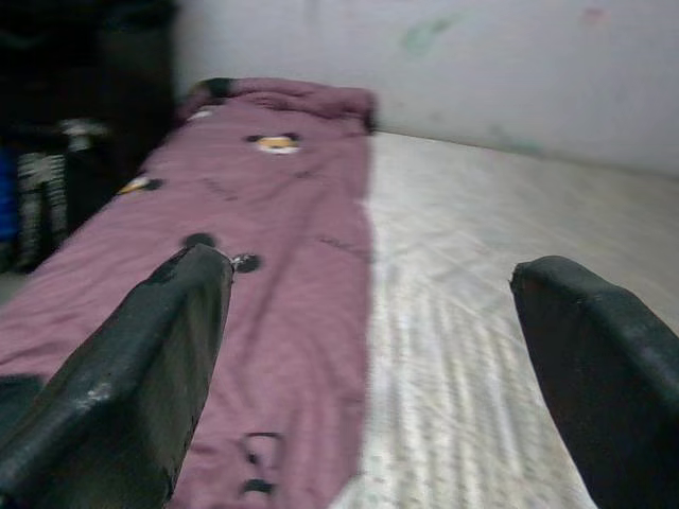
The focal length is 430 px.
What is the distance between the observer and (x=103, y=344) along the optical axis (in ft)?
0.20

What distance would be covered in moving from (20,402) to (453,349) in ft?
1.75

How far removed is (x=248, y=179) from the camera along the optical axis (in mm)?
912

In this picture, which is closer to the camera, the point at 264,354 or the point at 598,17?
the point at 264,354

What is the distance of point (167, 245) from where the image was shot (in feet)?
2.32

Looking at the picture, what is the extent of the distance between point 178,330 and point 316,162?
963 millimetres

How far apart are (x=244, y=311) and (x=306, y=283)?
0.350ft

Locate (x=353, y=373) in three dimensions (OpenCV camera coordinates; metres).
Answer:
(0.017, 0.156, 0.536)

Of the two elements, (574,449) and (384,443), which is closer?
(574,449)

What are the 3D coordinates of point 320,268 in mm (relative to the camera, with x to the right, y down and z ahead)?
(-31, 34, 696)

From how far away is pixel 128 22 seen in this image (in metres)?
0.92

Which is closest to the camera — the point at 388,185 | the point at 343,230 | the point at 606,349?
the point at 606,349

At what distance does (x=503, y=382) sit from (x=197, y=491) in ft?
1.33

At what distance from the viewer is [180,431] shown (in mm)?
74

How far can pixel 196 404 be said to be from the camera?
81 mm

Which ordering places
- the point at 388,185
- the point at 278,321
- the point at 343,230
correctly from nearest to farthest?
the point at 278,321, the point at 343,230, the point at 388,185

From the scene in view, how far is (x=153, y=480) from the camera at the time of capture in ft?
0.21

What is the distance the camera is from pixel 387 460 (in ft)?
1.58

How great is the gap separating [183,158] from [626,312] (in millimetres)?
982

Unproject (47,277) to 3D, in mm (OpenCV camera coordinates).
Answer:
(-424, 43, 625)

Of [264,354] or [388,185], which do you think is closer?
[264,354]

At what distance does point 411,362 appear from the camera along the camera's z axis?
601 mm

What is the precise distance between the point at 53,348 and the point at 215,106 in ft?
2.79
